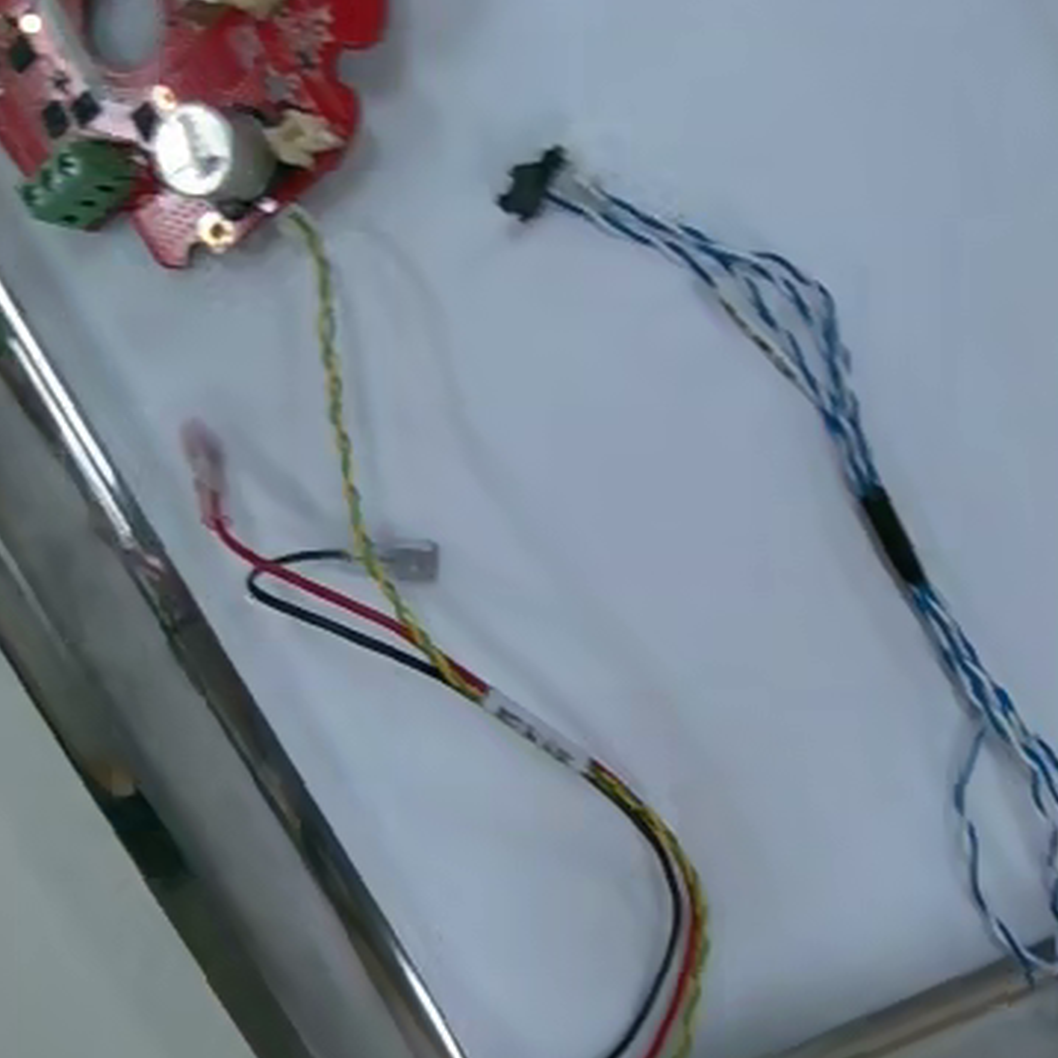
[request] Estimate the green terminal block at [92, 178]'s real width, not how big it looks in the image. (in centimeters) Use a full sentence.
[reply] Measured across, the green terminal block at [92, 178] comes to 1.5 cm.
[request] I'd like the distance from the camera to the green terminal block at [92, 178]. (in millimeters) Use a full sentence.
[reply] The camera is separated from the green terminal block at [92, 178] by 213 mm.
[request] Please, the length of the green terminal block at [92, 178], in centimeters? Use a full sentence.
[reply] Along its longest axis, the green terminal block at [92, 178] measures 2.2 cm.
